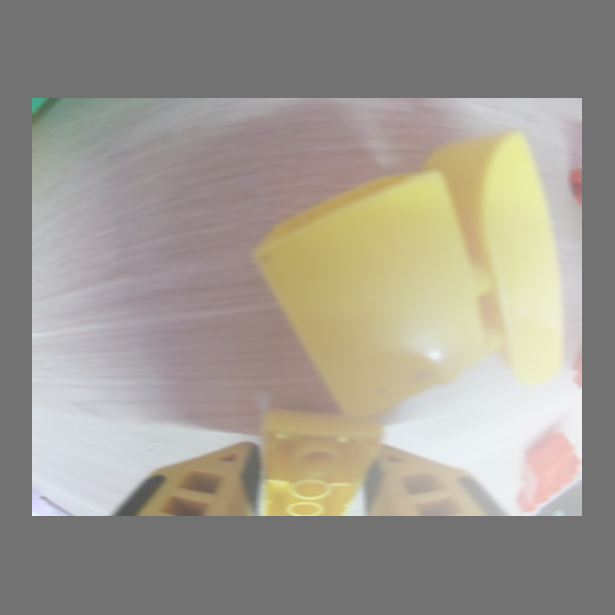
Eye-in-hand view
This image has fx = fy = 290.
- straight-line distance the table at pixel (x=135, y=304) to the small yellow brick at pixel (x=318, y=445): 0.068 metres
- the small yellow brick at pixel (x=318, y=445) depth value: 0.071 metres
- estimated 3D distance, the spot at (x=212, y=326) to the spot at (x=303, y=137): 0.057 metres
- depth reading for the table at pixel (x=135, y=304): 0.077 metres
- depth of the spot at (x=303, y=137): 0.061 metres
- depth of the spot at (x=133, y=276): 0.074 metres
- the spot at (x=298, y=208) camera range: 0.068 metres
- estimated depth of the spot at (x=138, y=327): 0.080 metres
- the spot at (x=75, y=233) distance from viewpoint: 0.066 metres
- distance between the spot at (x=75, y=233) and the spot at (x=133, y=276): 0.029 metres
